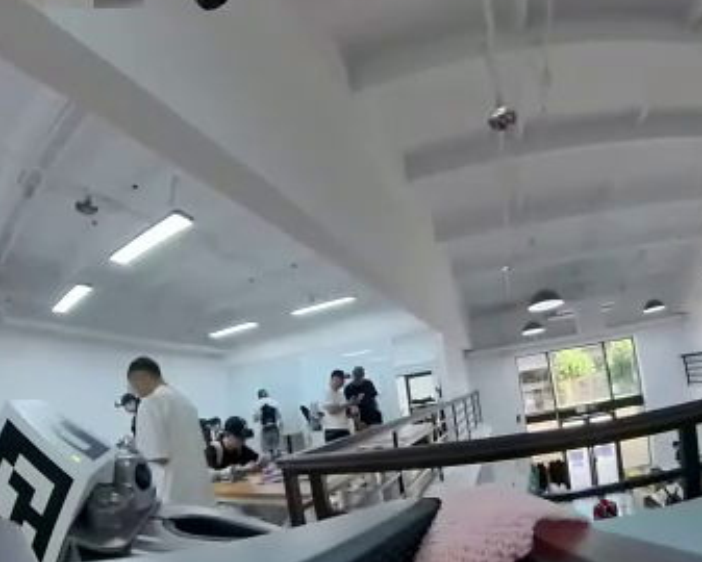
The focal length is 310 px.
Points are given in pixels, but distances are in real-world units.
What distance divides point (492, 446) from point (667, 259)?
7.658 meters

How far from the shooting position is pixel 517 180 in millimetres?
3944

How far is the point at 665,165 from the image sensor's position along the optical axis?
3.143 meters

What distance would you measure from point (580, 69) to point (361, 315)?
17.687ft

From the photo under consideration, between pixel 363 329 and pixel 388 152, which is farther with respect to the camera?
pixel 363 329

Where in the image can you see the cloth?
[469,556]

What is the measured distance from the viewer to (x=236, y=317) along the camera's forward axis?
7.603m

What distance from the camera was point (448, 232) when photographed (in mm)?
5015

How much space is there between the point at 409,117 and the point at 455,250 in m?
3.039

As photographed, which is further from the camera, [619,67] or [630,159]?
[630,159]

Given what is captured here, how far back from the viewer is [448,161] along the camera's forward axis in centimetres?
365.8

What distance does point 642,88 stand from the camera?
2.268m

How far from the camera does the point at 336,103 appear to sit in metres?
2.383

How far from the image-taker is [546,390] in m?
5.813

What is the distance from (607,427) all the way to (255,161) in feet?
5.971

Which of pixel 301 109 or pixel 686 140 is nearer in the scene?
pixel 301 109

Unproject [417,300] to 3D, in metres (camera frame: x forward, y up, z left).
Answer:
(3.826, -0.234, -0.805)

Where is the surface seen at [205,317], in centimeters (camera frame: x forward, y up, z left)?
(734.9, -74.4, 337.2)
